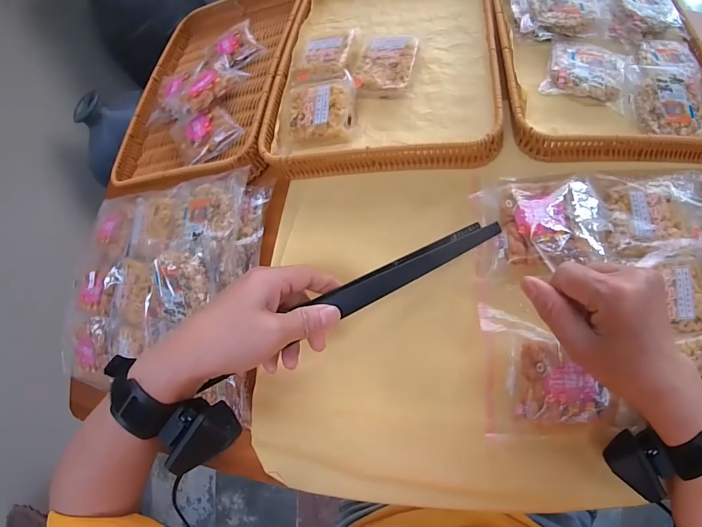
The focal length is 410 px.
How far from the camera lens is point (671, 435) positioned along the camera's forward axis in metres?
0.195

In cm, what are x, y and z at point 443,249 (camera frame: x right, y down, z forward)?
(7.2, -1.1, 31.8)

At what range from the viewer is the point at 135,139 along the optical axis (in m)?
0.533

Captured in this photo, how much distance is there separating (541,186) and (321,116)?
226 millimetres

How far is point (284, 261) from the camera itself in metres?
0.400

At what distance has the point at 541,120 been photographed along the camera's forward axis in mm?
361

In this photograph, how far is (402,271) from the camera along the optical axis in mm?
313

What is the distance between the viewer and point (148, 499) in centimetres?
108.5

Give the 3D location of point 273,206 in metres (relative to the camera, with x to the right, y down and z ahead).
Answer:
(-0.083, -0.060, 0.434)

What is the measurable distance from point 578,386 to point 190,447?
287 mm

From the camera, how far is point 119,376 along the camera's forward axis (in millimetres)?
235

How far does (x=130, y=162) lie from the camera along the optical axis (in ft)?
1.746

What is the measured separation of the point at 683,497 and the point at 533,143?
33.3 centimetres

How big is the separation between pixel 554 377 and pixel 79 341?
0.513 metres

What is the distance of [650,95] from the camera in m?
0.295

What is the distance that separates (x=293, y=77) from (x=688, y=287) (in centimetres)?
46.8

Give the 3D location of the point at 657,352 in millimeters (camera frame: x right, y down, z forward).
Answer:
(184, 56, 196)
